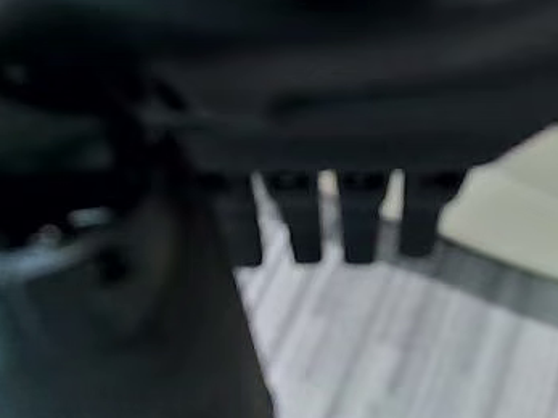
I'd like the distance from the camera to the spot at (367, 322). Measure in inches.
About 24.4 inches
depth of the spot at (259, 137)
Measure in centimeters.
About 6.8 centimeters
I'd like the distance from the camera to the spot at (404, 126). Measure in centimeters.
About 6.5 centimeters
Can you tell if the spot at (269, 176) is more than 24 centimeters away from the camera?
No
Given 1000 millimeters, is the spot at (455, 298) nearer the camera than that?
Yes
